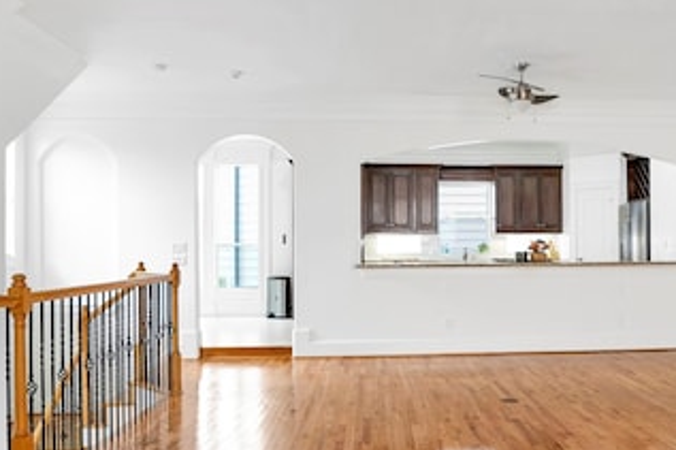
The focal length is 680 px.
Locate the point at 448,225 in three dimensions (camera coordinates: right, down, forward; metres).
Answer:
(1.79, 0.00, 10.63)

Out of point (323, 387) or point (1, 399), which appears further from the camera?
point (323, 387)

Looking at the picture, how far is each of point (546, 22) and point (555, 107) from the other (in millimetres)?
2890

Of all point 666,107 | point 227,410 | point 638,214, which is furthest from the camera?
point 638,214

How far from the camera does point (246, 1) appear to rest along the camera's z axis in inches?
190

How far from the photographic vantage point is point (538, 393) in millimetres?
5634

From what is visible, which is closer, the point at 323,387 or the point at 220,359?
the point at 323,387

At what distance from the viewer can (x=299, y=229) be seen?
25.9ft

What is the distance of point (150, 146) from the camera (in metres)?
8.11

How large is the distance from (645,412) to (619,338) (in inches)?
119

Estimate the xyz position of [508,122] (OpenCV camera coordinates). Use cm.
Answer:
(201, -120, 774)

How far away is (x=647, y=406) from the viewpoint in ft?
16.5

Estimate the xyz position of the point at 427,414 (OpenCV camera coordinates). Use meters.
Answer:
(0.70, 1.45, 5.10)

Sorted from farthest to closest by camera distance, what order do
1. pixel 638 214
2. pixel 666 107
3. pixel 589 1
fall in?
pixel 638 214 → pixel 666 107 → pixel 589 1

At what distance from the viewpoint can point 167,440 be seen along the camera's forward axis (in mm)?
4719

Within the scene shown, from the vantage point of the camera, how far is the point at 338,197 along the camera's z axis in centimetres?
791

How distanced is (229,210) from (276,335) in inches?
126

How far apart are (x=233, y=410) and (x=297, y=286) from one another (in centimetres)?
253

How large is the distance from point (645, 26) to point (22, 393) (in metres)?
4.86

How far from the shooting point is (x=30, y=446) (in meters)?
3.64

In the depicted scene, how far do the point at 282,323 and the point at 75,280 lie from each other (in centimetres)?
315

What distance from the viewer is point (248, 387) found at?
21.0ft
